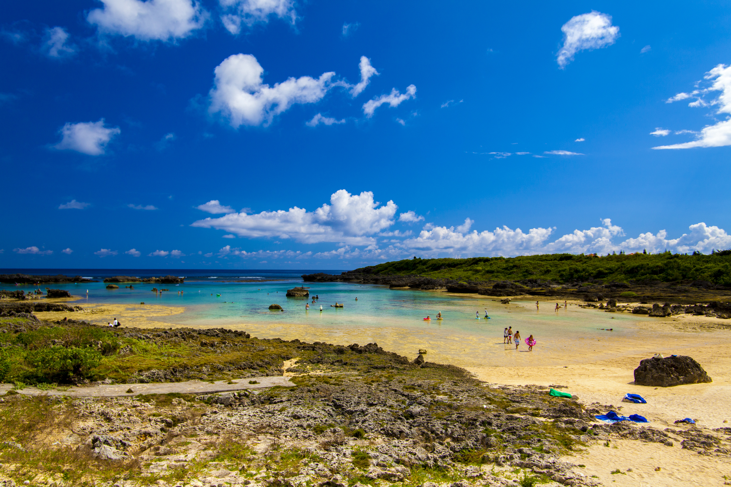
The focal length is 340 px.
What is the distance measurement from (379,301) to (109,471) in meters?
52.7

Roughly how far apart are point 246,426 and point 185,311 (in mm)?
38461

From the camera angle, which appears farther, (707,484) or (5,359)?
(5,359)

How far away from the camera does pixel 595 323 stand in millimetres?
33844

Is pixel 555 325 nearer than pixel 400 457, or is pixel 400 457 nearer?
pixel 400 457

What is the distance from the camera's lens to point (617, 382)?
47.2 ft

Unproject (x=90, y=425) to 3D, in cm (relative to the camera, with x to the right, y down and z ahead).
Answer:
(-659, 436, 809)

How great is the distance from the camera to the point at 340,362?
17078 millimetres

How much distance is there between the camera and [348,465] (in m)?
7.06

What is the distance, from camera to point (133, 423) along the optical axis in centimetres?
842

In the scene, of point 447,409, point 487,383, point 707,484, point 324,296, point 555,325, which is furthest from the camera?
point 324,296

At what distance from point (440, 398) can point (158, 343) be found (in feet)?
49.4

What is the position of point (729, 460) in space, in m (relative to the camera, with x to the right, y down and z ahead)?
(8.12, 4.83, 7.51)

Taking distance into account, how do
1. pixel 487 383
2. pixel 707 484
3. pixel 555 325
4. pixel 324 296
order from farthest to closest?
pixel 324 296
pixel 555 325
pixel 487 383
pixel 707 484

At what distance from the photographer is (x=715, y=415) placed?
402 inches

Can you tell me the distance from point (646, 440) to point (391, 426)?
6.31 meters

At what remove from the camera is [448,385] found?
511 inches

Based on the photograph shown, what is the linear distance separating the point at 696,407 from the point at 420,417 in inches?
364

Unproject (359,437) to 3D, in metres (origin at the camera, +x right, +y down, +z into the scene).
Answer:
(-0.16, 4.83, 8.38)

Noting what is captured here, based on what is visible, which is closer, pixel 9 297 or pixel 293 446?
pixel 293 446

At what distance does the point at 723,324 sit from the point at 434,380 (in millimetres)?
34098

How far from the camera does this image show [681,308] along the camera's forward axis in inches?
1585

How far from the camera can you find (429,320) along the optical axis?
34812 mm
